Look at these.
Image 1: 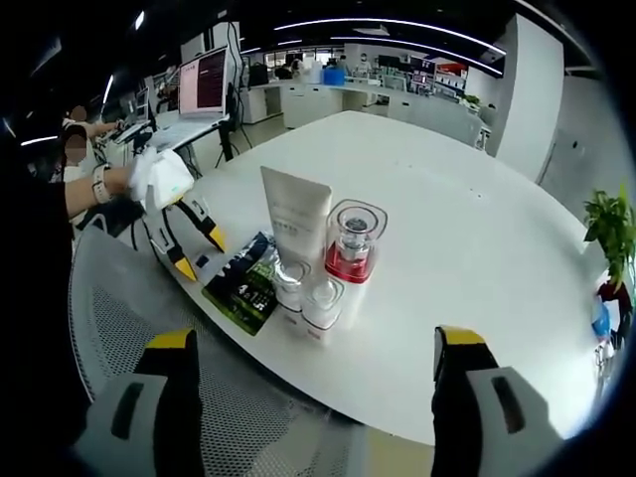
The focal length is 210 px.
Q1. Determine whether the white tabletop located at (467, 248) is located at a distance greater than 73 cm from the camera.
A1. no

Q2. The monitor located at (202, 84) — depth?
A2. approx. 46.7 cm

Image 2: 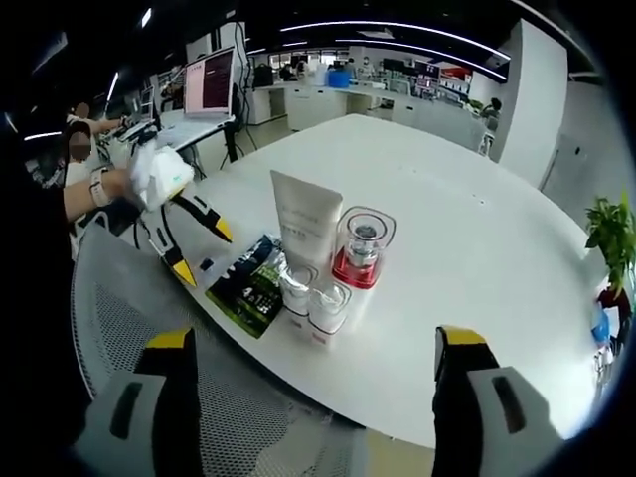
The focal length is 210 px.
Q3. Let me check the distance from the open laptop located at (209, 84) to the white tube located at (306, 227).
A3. approx. 67.4 cm

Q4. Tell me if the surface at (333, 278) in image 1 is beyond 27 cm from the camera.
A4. no

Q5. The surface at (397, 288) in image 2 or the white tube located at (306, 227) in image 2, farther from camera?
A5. the surface at (397, 288) in image 2

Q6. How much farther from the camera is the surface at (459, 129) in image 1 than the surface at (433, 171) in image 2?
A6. 30.1 cm

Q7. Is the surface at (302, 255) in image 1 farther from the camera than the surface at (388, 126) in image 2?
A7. no

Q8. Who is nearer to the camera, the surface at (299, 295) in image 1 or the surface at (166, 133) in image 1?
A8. the surface at (299, 295) in image 1

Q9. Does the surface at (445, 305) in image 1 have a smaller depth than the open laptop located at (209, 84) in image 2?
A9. yes

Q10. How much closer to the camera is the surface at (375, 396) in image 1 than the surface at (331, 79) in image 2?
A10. 204.8 cm

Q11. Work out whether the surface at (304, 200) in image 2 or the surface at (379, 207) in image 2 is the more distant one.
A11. the surface at (379, 207) in image 2

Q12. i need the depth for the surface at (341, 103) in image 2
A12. approx. 240.3 cm

